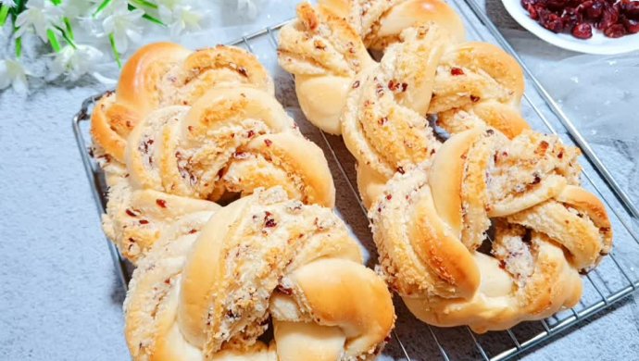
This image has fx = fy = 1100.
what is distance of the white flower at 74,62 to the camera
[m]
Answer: approx. 0.573 m
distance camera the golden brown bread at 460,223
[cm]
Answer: approx. 46.4 cm
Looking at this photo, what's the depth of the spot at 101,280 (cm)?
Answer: approx. 52.9 cm
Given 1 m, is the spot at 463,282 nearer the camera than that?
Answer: yes
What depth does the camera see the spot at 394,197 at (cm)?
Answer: approx. 47.9 cm
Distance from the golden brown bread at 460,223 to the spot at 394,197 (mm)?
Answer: approx. 33 mm
